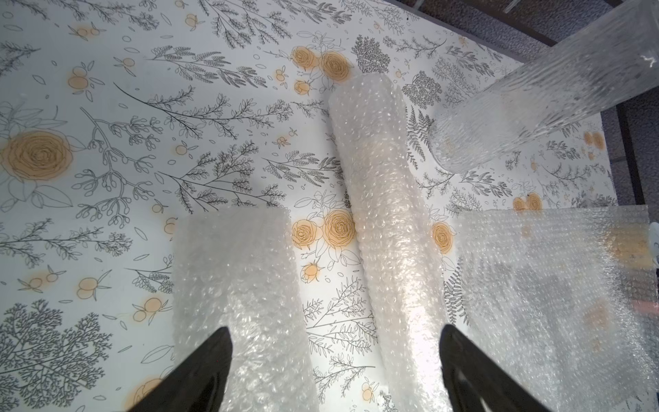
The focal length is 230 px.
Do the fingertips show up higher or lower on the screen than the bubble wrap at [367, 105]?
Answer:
Lower.
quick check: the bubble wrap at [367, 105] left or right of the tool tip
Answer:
Right.
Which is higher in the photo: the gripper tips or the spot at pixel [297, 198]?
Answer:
The spot at pixel [297, 198].
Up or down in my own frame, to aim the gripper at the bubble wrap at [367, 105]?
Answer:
Up.
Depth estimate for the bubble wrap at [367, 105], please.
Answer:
22.4 centimetres.
